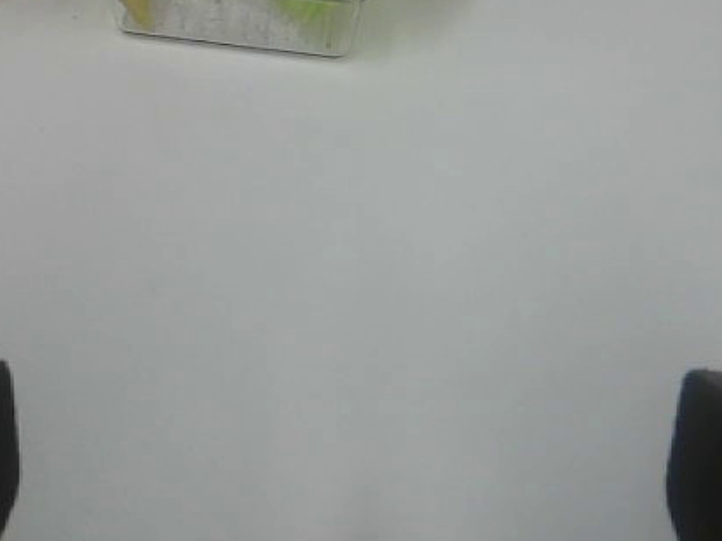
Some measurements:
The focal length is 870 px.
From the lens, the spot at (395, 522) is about thirty-two centimetres away.
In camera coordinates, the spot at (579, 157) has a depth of forty-two centimetres.
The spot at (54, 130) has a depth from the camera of forty centimetres.
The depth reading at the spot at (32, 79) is forty-one centimetres.
